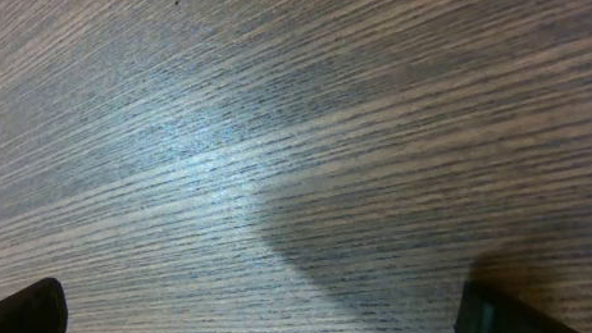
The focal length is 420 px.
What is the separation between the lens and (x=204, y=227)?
0.442ft

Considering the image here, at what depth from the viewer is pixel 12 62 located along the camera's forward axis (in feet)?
0.548

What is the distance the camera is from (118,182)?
149 mm

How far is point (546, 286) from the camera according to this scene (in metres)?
0.096

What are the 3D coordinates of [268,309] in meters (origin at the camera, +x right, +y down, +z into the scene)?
(-0.009, 0.044, 0.129)

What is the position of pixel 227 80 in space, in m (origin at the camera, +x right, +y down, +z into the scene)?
(-0.021, -0.026, 0.123)

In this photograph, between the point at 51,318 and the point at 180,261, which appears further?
the point at 180,261

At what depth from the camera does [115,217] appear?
15.2cm

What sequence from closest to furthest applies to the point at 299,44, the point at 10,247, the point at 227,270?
1. the point at 299,44
2. the point at 227,270
3. the point at 10,247

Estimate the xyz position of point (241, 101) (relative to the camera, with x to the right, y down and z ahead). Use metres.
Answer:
(-0.016, -0.019, 0.122)

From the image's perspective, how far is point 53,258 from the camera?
0.173 metres

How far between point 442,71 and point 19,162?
0.570ft

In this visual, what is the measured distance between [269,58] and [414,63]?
39 millimetres

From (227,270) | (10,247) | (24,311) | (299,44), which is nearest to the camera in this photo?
(24,311)

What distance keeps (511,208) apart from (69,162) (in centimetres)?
15.2

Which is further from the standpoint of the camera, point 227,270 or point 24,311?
point 227,270

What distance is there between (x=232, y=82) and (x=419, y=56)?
5.3 centimetres

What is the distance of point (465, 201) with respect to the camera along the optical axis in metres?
0.101

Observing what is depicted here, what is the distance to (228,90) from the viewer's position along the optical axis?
123 millimetres

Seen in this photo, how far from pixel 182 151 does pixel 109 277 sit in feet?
0.210

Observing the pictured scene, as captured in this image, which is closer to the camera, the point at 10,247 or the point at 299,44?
the point at 299,44

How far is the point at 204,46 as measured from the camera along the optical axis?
12.5 centimetres

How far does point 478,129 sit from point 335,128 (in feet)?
0.113
